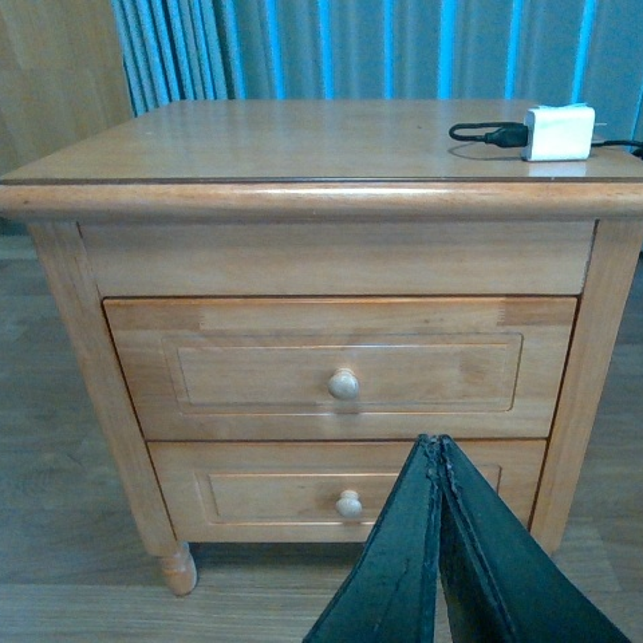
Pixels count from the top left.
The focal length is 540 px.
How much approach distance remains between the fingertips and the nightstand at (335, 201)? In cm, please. 28.0 cm
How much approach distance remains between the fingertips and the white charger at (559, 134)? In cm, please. 34.4 cm
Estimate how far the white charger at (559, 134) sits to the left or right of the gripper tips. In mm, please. 128 mm right
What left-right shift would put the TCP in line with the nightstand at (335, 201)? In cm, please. 3.7 cm left
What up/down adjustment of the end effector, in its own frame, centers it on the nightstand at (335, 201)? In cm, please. 3.7 cm down
